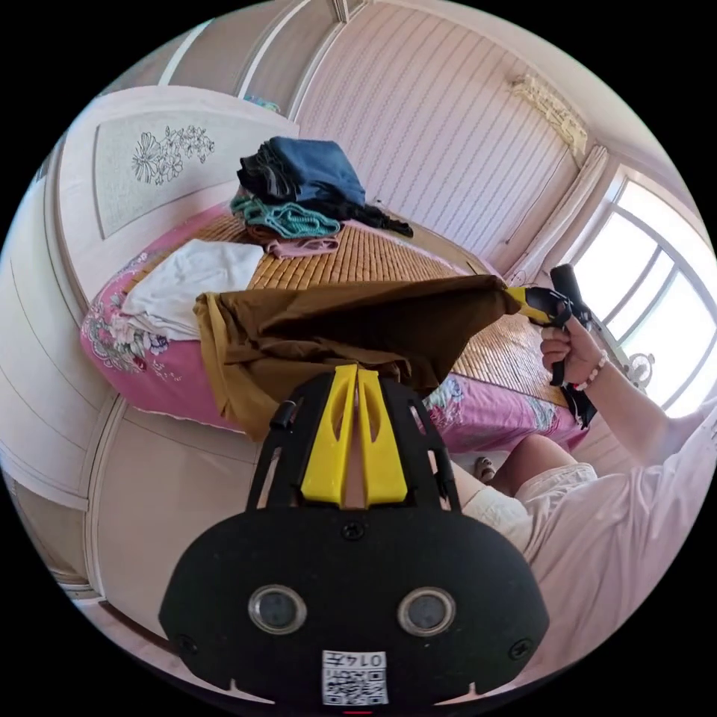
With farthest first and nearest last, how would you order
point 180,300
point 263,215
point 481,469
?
point 481,469 → point 263,215 → point 180,300

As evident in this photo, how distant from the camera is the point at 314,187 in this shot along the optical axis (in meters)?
0.391

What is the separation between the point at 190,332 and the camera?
10.75 inches

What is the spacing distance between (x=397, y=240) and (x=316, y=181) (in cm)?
71.4

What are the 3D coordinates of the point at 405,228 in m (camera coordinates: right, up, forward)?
(0.278, 0.856, 1.136)

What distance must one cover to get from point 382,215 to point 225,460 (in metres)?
1.435

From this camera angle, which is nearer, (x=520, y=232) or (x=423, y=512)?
(x=423, y=512)

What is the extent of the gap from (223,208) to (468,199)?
1.979m

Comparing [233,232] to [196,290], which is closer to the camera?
[196,290]

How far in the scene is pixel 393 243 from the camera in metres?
0.917

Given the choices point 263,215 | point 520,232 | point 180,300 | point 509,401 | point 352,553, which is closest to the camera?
point 352,553

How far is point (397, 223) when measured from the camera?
44.74 inches

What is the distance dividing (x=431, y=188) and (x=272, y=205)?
5.809ft

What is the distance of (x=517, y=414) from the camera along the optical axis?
19.47 inches

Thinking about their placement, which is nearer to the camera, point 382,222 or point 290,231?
point 290,231

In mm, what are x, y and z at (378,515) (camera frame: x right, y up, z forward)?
(5, -41, 49)

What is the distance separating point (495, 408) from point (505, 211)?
7.144 feet

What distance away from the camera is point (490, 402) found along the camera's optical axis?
1.518ft

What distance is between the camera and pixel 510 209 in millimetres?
1405

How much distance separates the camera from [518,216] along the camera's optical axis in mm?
1433

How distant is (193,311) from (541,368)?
1.217 m

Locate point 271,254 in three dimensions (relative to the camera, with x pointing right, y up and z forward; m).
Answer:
(-0.242, 0.300, 0.494)

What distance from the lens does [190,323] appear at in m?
0.278
